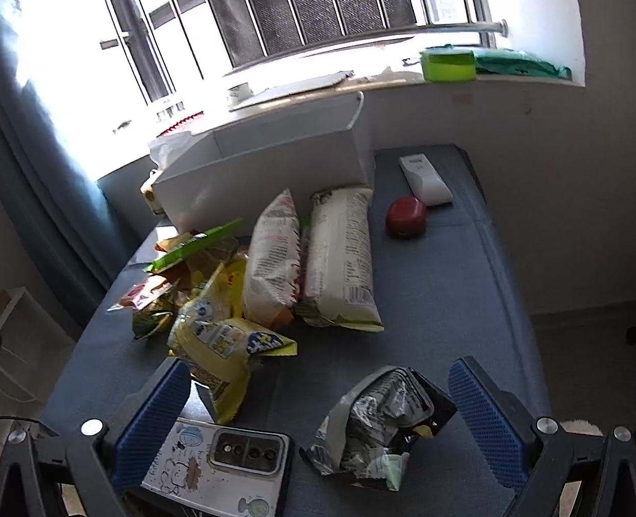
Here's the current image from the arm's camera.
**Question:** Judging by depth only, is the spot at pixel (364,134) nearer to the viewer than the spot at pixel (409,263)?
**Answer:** No.

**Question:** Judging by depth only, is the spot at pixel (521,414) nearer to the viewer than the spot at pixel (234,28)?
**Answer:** Yes.

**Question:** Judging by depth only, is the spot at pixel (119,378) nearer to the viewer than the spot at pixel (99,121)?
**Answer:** Yes.

